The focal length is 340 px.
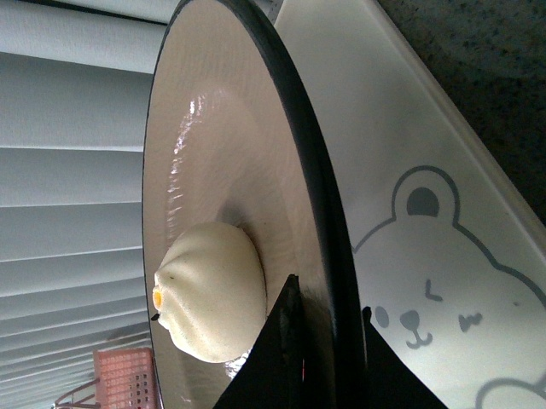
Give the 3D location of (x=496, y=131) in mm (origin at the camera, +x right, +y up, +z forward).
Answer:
(77, 27, 117)

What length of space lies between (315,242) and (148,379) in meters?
1.239

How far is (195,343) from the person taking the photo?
0.433 feet

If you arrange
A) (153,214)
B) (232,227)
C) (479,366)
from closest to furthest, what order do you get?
(479,366), (232,227), (153,214)

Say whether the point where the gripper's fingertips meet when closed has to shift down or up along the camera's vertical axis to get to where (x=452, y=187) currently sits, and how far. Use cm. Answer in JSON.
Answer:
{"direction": "up", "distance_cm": 3.0}

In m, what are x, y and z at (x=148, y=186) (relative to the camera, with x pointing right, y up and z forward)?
(-0.090, 0.016, 0.245)

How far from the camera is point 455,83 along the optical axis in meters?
0.130

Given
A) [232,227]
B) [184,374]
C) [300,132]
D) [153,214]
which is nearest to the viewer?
[300,132]

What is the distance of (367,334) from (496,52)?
109 millimetres

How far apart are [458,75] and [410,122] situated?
24 mm

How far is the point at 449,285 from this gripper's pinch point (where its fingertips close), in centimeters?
6.6

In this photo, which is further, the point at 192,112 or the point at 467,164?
the point at 192,112

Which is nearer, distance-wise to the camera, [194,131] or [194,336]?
[194,336]

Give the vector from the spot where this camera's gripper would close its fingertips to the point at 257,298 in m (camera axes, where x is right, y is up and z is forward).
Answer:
(-0.014, -0.014, 0.035)

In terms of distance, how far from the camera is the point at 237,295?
0.434 feet

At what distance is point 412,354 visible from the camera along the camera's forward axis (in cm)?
14.5

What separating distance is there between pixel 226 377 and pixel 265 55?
0.162m

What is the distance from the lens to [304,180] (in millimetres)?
66

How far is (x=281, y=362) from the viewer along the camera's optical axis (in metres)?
0.064

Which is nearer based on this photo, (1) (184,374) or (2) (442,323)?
(2) (442,323)

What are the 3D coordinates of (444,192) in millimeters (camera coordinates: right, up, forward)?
(65, 6, 129)

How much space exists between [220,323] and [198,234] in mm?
39

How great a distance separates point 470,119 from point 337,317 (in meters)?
0.102

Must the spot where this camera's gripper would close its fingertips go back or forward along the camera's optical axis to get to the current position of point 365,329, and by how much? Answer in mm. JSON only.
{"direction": "back", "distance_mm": 27}

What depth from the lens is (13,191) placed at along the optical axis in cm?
40.2

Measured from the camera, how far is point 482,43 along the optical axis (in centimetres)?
12.1

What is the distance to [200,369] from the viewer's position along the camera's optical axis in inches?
7.91
